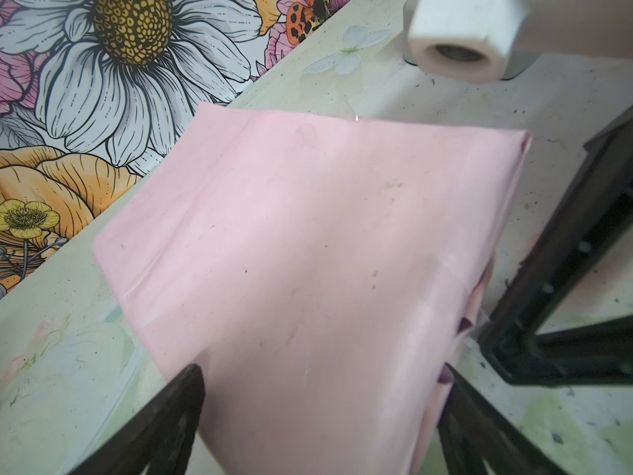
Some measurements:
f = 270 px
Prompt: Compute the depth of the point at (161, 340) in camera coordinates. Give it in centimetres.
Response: 11.9 cm.

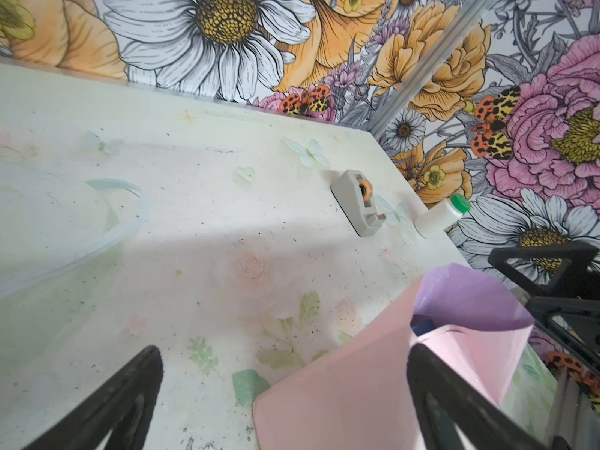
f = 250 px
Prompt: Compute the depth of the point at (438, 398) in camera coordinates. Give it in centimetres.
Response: 8.2 cm.

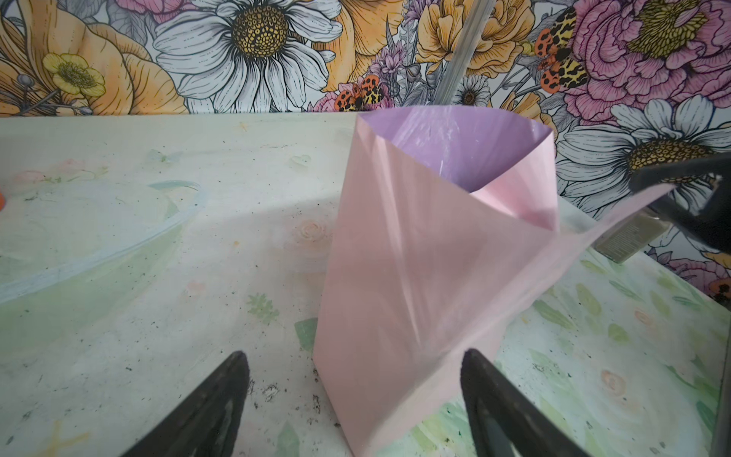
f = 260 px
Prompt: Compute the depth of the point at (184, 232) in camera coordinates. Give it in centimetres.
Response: 28.6 cm.

